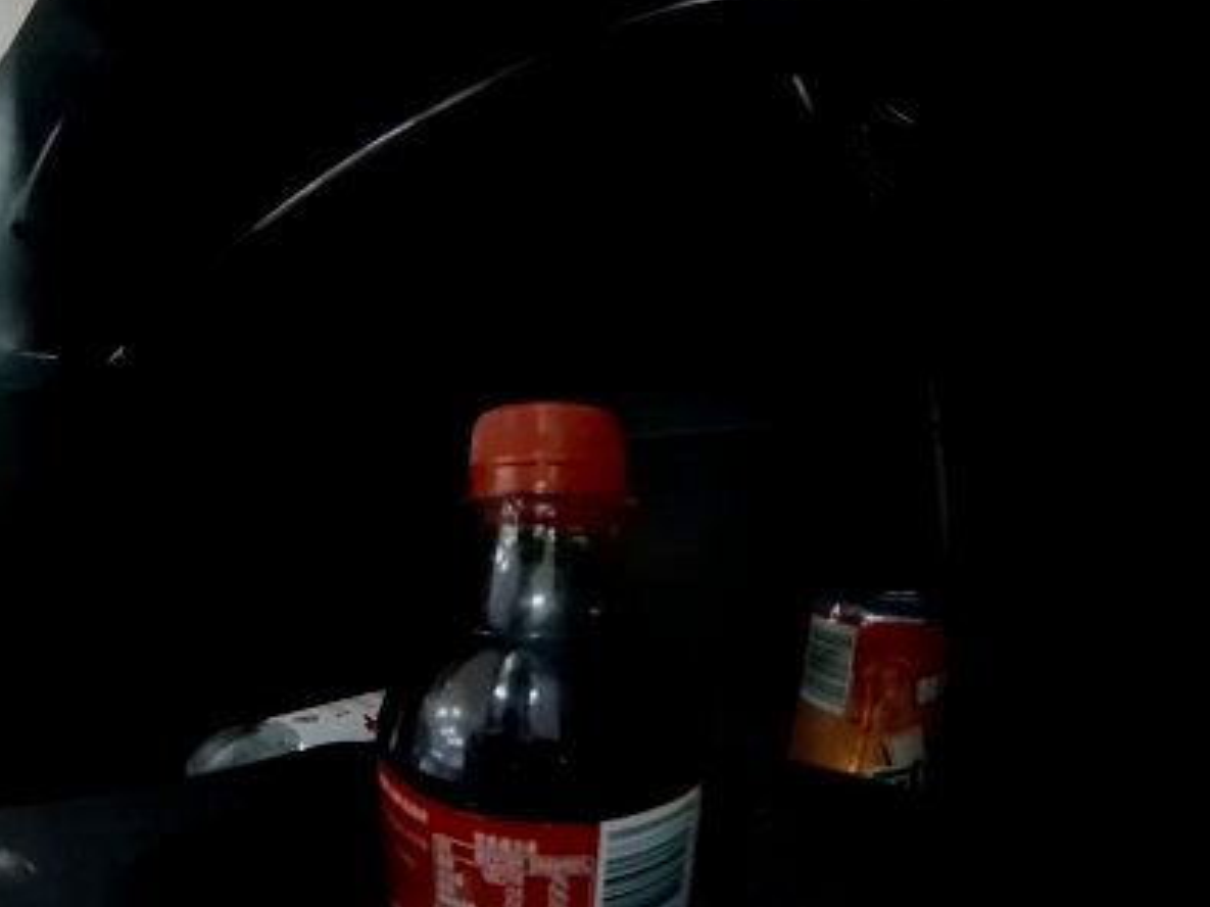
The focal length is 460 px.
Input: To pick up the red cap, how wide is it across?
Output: Around 1.5 centimetres across.
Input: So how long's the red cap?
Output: Looks like 2.6 centimetres.
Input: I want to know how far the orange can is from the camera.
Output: Its depth is about 15.4 centimetres.
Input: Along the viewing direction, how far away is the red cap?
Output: 7.4 centimetres from the camera.
